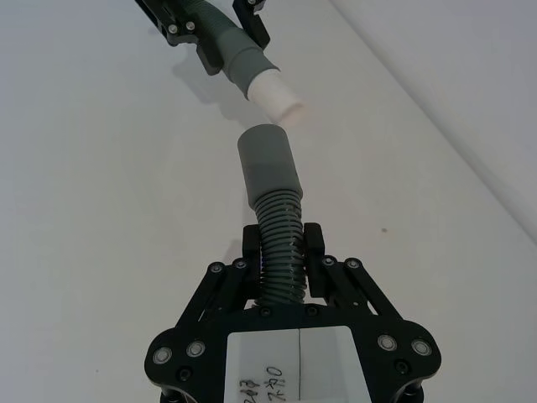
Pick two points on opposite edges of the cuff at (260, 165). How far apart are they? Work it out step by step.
Actual size ≈ 2.7 cm
Opposite edges: (242, 170), (292, 157)
Size in pixels = √((292 - 242)² + (170 - 157)²) = 52 px
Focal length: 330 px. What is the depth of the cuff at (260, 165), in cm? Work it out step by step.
Depth = focal length · actual size / size in pixels = 330 · 2.7 / 52 = 17.1 cm
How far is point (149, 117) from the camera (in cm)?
29.9
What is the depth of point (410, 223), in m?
0.29
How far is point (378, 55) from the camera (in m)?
0.40
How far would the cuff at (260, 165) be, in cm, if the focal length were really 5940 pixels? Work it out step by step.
Depth = focal length · actual size / size in pixels = 5940 · 2.7 / 52 = 308.4 cm
